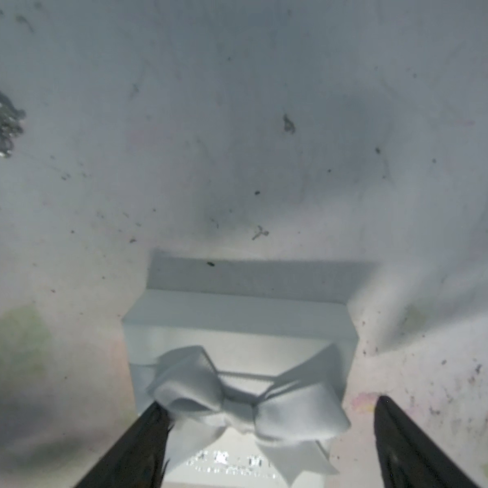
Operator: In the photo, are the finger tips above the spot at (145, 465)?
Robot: yes
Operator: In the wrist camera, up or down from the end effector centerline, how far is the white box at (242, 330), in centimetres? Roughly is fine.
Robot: up: 3 cm
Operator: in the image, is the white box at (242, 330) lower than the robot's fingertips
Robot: no
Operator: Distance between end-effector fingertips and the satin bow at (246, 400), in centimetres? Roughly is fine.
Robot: 1 cm
